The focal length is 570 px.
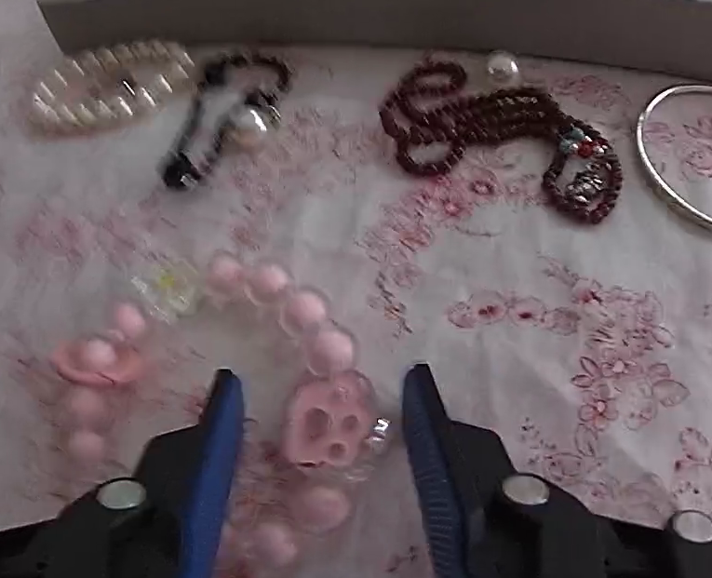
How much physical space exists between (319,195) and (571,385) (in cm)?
9.0

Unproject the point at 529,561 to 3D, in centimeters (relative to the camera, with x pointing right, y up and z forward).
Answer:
(2.4, -3.8, 7.1)

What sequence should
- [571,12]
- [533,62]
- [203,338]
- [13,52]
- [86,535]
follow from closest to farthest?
[86,535], [203,338], [571,12], [533,62], [13,52]

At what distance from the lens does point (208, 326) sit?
5.86 inches

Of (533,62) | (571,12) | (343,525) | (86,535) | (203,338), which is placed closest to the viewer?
(86,535)

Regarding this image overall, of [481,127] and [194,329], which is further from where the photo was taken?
[481,127]

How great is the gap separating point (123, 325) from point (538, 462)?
0.357ft

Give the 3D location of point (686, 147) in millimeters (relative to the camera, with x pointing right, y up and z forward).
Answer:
(108, 43, 161)

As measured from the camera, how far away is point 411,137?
0.173m

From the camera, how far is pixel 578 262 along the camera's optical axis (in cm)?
14.4

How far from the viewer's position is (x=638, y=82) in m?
0.181

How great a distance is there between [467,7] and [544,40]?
0.100ft

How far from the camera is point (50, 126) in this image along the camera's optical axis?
0.212 meters

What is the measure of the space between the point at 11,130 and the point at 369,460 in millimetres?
213

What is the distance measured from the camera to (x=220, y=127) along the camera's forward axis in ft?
0.603

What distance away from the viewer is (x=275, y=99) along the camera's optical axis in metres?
0.196

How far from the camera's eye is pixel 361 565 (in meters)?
0.111

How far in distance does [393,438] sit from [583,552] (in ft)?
0.203

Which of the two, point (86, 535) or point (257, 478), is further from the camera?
point (257, 478)

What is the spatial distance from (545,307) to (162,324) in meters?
0.101

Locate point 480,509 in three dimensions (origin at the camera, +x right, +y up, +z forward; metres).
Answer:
(0.019, -0.033, 0.080)

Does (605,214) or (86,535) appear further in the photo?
(605,214)

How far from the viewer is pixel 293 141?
0.184 meters
